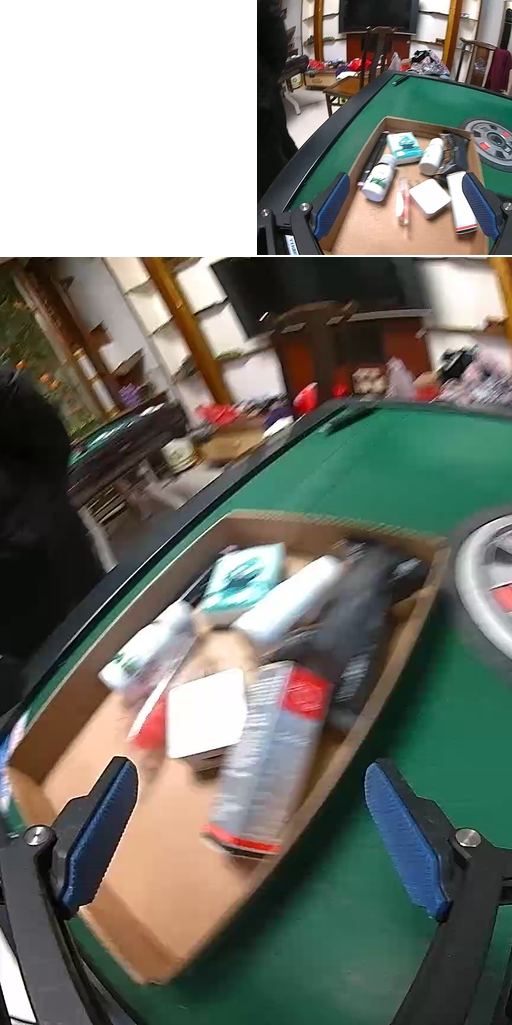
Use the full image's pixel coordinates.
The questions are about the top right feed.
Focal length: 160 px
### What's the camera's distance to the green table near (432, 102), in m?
About 0.51 m

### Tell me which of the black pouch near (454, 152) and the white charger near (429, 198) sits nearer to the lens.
The white charger

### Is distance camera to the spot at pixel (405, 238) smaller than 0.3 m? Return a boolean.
True

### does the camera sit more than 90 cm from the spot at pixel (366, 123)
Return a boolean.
False

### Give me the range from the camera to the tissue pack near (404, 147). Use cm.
About 29 cm

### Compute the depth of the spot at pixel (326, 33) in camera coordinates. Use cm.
About 229 cm

